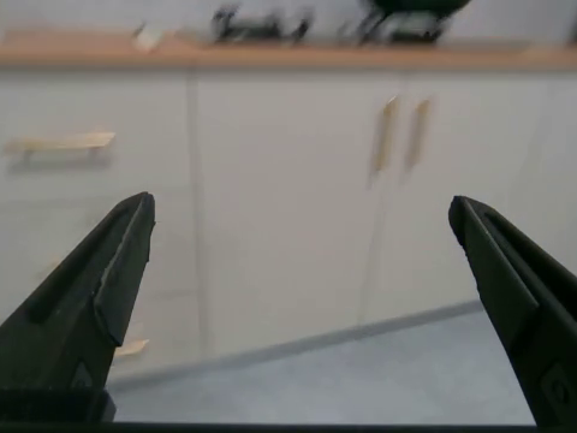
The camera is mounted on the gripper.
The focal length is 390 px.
Judging from the image, how far is point x=269, y=176 from point x=329, y=107 in centimetres? Tell me briefly.

Just about 17.1 cm.

Of point x=185, y=177 and point x=476, y=380, which lies nearer to the camera? Tell me briefly.

point x=185, y=177

What's the 3D distance point x=476, y=380 to point x=185, y=177 in centimetres? Tell me briefly.

Looks like 92.1 cm.

Which is closer: point x=314, y=321, point x=290, y=206? Answer in a sentence.

It's point x=290, y=206.

What's nearer the camera in this picture, point x=208, y=53 or point x=269, y=176? Answer in a sentence.

That's point x=208, y=53.

What's the z-distance of point x=329, y=107 from the camera in centimetres? Answer in a sentence.

Its depth is about 72.3 cm.

What's the length of the vector from point x=208, y=53 to point x=290, y=206 in centimetres? Tell me briefly.

Just about 34.6 cm.

